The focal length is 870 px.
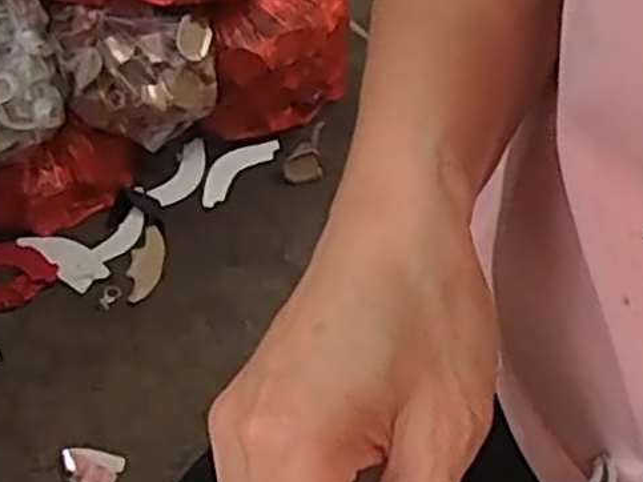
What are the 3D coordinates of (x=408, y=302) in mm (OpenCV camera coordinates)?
(20, 14, 208)

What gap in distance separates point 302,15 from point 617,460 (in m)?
0.948

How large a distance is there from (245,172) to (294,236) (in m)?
0.115

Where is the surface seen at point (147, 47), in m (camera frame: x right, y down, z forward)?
(-0.211, -0.234, 1.026)

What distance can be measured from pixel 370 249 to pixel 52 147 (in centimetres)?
93.5

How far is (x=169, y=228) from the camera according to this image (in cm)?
113.0

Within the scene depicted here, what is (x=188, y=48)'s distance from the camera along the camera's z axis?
105.2 centimetres

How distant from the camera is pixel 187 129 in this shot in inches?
44.32

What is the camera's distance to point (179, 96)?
1.051m

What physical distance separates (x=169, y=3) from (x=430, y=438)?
90.2 centimetres

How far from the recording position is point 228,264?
3.664 ft

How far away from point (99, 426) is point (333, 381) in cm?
85.3

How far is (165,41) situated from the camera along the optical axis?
103.6 centimetres

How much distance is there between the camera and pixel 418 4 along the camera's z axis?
28.0cm

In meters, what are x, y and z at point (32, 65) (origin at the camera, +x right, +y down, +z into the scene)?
(-0.340, -0.207, 1.001)

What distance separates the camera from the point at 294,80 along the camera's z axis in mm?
1148

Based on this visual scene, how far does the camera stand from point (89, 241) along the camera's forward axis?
1.113 m

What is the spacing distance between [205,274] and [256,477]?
92.0 cm
